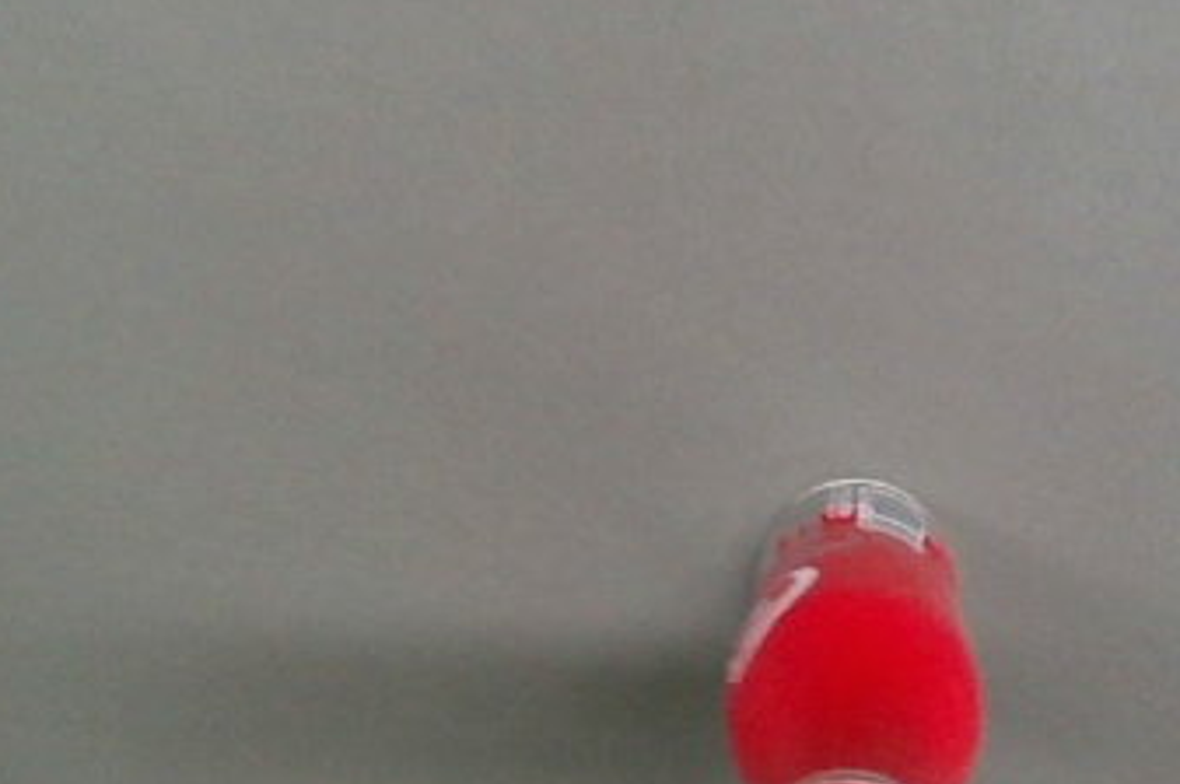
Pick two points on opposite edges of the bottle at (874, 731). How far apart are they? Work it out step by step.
Actual span ~ 4.6 cm
Edge pixels: (736, 756), (981, 713)
Apparent span = sqrt((981 - 736)**2 + (756 - 713)**2) = 249 px
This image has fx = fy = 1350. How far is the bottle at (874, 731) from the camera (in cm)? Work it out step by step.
Distance from the camera = focal length * actual span / apparent span = 1350 * 4.6 / 249 = 24.9 cm
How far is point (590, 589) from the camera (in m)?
0.377
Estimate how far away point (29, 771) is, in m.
0.396
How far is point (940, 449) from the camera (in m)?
0.365
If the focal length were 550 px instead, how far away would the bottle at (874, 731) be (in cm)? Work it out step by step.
Distance from the camera = focal length * actual span / apparent span = 550 * 4.6 / 249 = 10.2 cm
